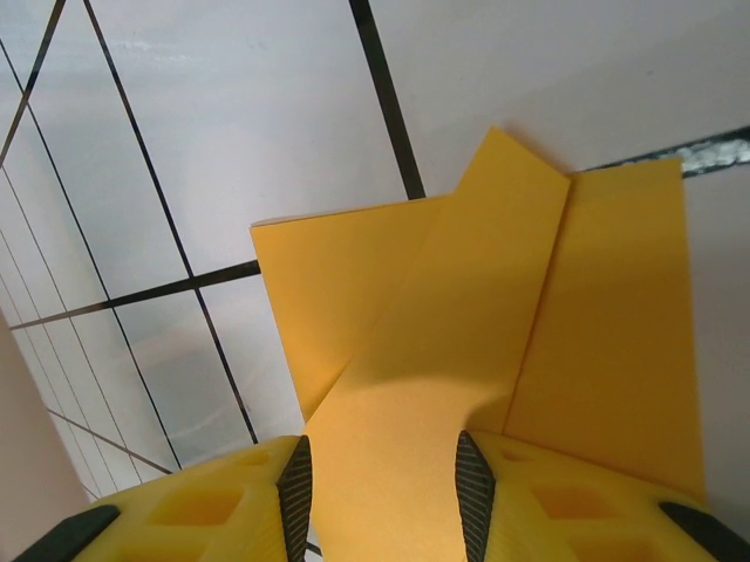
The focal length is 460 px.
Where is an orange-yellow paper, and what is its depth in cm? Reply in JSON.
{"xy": [607, 391], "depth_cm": 7.0}
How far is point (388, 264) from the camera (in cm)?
9.1
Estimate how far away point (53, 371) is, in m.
0.413
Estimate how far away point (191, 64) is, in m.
0.113
